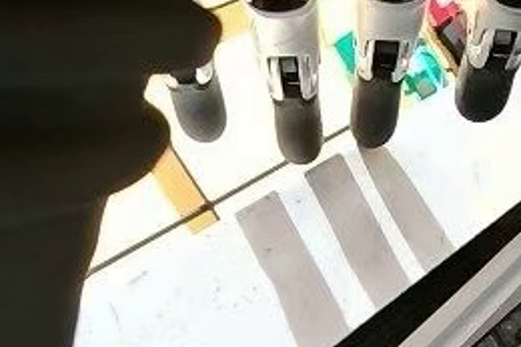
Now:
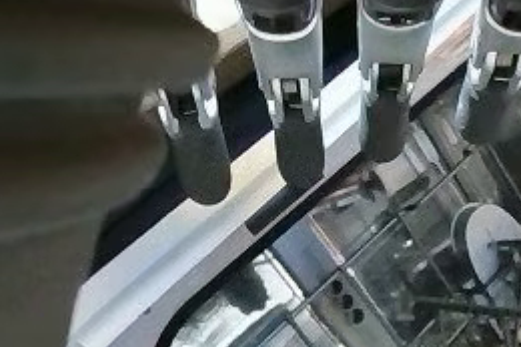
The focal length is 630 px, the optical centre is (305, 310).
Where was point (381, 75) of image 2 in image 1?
moved
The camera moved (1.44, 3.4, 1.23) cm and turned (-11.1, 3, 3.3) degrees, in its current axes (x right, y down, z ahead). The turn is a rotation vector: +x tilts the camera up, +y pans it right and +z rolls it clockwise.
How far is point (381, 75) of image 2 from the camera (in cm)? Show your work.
Same point in image 1: it moved, so can't triangulate
Depth by eye ≈ 15.5 cm
